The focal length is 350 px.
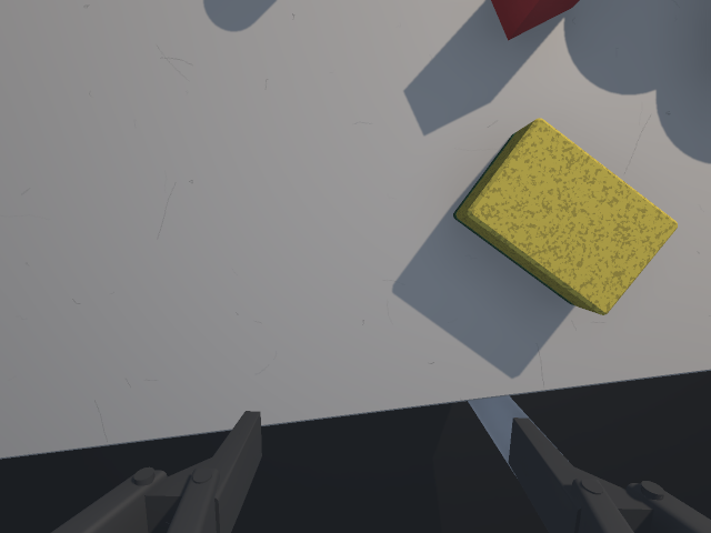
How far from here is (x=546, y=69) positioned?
0.215 m

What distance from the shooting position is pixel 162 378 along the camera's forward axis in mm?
237

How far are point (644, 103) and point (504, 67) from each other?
0.296ft

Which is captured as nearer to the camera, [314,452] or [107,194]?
[107,194]

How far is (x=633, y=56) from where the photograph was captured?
8.40 inches

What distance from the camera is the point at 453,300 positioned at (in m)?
0.230

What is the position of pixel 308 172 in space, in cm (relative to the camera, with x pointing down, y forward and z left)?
(-6.0, 22.3, 3.0)

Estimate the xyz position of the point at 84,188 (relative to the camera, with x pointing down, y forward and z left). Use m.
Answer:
(-0.051, 0.225, 0.175)

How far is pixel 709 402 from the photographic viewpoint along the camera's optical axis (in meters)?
1.179

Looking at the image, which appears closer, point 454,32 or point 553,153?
point 553,153

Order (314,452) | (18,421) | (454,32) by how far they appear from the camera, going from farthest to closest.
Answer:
(314,452), (18,421), (454,32)

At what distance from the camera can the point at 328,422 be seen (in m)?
1.202

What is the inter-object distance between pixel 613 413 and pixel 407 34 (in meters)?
1.443

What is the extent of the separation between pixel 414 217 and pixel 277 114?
0.109 m

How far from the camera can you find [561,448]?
47.28 inches

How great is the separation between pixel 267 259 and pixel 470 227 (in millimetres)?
131

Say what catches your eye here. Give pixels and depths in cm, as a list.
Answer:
- sponge (564, 218): 19.2 cm

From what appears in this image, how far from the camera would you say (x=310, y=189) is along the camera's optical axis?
0.224 meters
